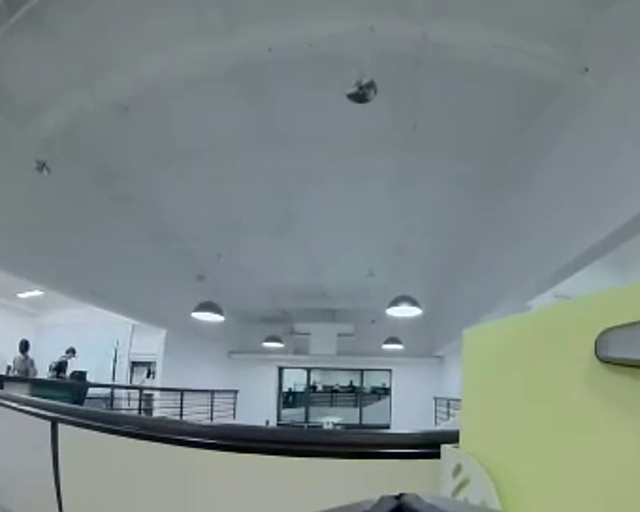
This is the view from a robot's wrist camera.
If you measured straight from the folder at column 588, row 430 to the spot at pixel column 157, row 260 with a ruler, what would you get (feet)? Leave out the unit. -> 18.9
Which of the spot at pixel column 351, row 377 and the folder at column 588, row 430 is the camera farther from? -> spot at pixel column 351, row 377
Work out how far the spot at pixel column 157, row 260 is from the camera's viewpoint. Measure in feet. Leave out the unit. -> 16.4
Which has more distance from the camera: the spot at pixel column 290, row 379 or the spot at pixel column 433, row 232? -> spot at pixel column 290, row 379
